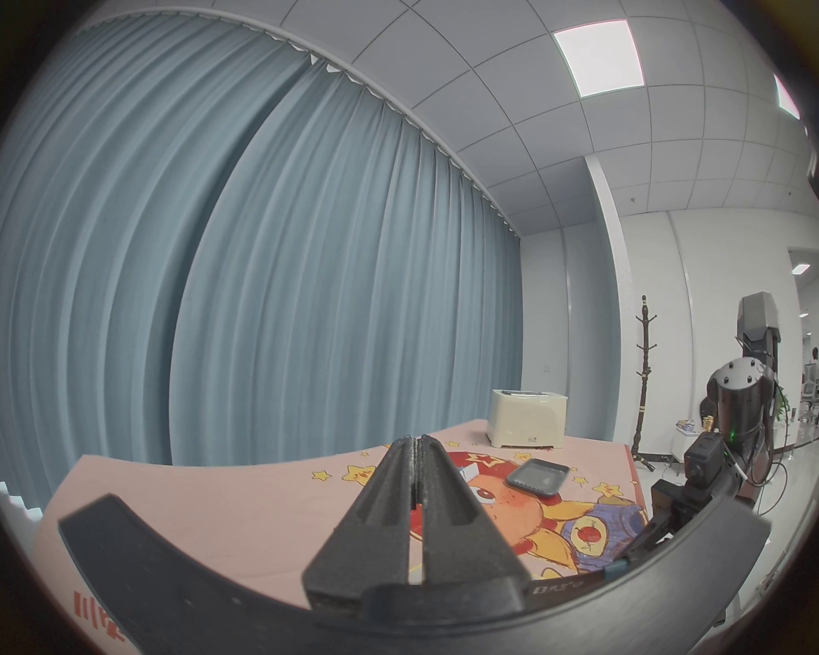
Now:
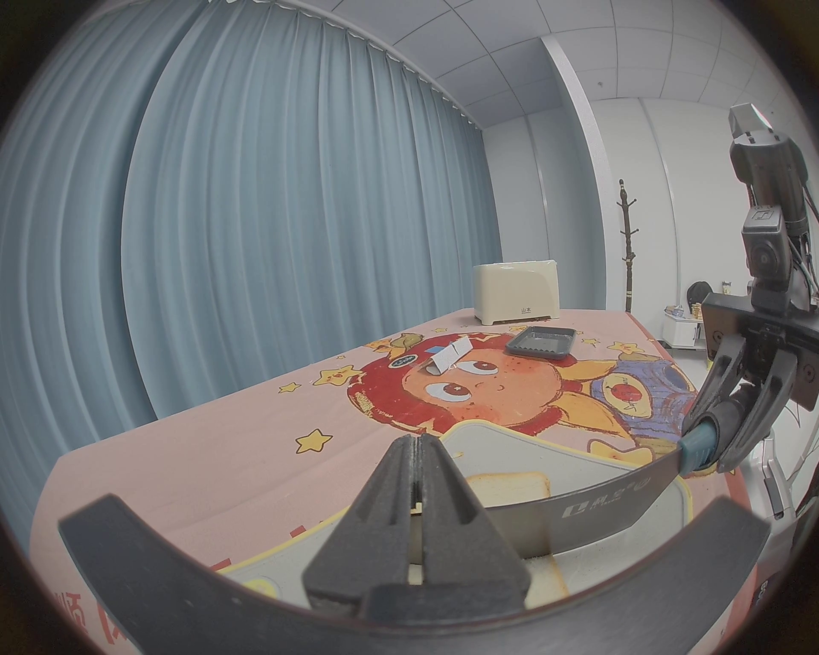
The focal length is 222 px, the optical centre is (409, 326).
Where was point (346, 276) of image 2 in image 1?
[375, 361]
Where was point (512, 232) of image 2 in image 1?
[535, 337]
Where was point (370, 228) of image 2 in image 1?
[406, 322]
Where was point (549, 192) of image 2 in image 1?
[575, 302]
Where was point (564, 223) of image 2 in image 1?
[586, 334]
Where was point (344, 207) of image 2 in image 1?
[388, 299]
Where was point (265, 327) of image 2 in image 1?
[293, 391]
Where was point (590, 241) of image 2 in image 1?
[609, 353]
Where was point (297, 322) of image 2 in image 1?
[322, 394]
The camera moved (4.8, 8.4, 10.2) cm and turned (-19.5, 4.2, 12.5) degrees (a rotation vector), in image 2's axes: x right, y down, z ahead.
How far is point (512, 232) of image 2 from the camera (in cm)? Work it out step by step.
Match in image 1: (535, 337)
Lens distortion: too large to triangulate
Depth by eye ≈ 253.5 cm
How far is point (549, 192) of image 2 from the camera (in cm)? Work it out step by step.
Match in image 1: (575, 302)
Lens distortion: too large to triangulate
Depth by eye ≈ 211.7 cm
